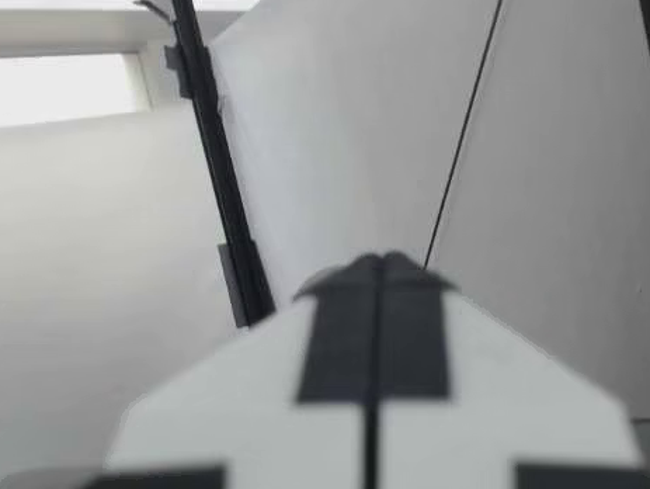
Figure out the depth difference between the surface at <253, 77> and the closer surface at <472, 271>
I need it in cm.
20.6 cm
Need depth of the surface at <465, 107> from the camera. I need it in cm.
49.0 cm
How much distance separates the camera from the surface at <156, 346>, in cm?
84.1 cm
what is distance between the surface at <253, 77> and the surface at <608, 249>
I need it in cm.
38.6 cm
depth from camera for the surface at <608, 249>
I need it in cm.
41.0 cm
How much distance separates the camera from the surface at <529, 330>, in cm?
47.5 cm
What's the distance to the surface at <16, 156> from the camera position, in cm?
82.8 cm
